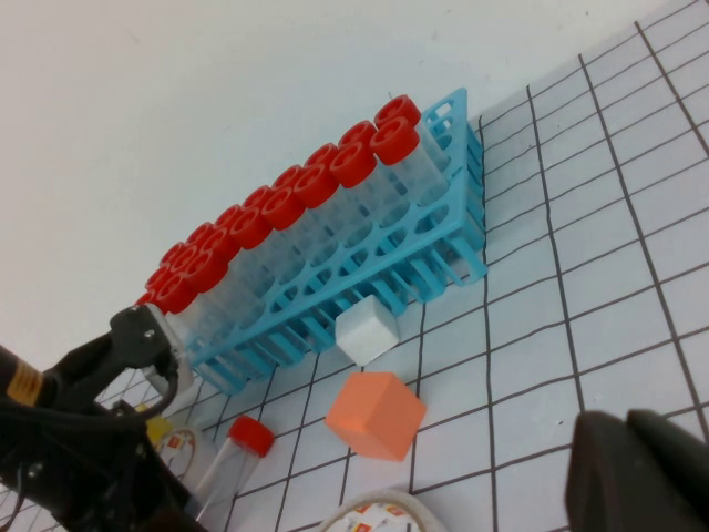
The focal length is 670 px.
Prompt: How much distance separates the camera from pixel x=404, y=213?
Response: 44.4 centimetres

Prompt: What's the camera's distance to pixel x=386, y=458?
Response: 36.3 centimetres

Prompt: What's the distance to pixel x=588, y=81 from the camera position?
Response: 50.8 centimetres

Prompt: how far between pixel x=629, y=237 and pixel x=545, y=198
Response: 8.3 centimetres

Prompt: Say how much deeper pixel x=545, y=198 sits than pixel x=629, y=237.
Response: 7.3 centimetres

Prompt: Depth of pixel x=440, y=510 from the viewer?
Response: 32.0 centimetres

